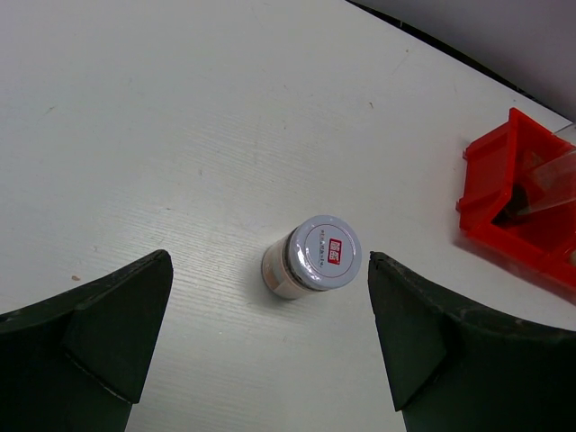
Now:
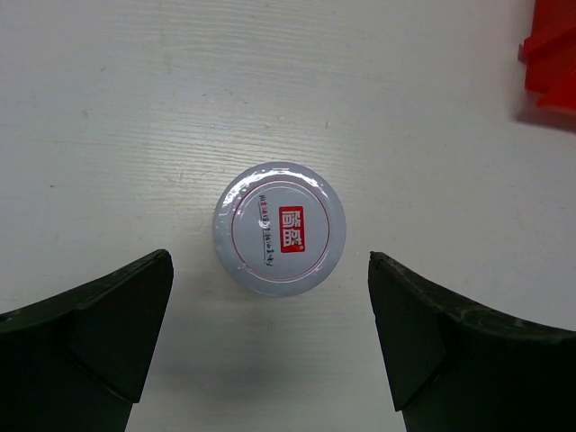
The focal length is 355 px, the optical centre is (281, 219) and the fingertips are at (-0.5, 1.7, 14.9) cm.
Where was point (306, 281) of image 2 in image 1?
[337, 281]
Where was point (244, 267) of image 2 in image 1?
[307, 264]
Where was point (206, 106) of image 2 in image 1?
[272, 187]
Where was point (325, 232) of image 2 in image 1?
[350, 258]
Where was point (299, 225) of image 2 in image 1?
[338, 250]
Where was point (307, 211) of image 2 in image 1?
[343, 244]
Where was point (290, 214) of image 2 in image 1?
[335, 243]
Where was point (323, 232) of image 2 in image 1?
[349, 258]
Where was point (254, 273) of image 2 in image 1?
[311, 269]
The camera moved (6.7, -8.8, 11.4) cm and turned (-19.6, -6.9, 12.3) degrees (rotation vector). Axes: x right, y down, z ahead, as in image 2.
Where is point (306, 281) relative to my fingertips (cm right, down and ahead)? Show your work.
Same point in image 1: (337, 281)
Lens distortion: small
Corrected for the turn = (337, 281) rotated by (19.6, 6.9, -12.3) degrees = (381, 140)
Parallax in y = 140 − 281 = -141 px
Pixels from centre = 140 − 219 = -79 px
Depth = (focal length × move down − pixels from centre × move ahead) ÷ parallax = (355 × (-8.8) − (-79) × 11.4) ÷ (-141) = (-3124 − (-900.6)) ÷ (-141) = -2223.4 ÷ (-141) = 15.8 cm
Right of the camera = (x − centre x) × depth ÷ focal length = (306 − 281) × 15.8 ÷ 355 = 1.1 cm
Down from the camera = (y − centre y) × depth ÷ focal length = (281 − 219) × 15.8 ÷ 355 = 2.8 cm
From the fingertips = (right, down, depth) − fingertips = (1.1, 2.8, 15.8) − (-0.5, 1.7, 14.9) = (1.6, 1.1, 0.9) cm
Between the fingers? maybe
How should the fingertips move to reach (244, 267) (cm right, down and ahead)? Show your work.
Same point in image 1: (307, 264)
Lens distortion: small
Corrected for the turn = (307, 264) rotated by (19.6, 6.9, -12.3) degrees = (348, 130)
Parallax in y = 130 − 267 = -137 px
Pixels from centre = 130 − 219 = -89 px
Depth = (focal length × move down − pixels from centre × move ahead) ÷ parallax = (355 × (-8.8) − (-89) × 11.4) ÷ (-137) = (-3124 − (-1014.6)) ÷ (-137) = -2109.4 ÷ (-137) = 15.4 cm
Right of the camera = (x − centre x) × depth ÷ focal length = (244 − 281) × 15.4 ÷ 355 = -1.6 cm
Down from the camera = (y − centre y) × depth ÷ focal length = (267 − 219) × 15.4 ÷ 355 = 2.1 cm
From the fingertips = (right, down, depth) − fingertips = (-1.6, 2.1, 15.4) − (-0.5, 1.7, 14.9) = (-1.1, 0.4, 0.5) cm
Between the fingers? yes
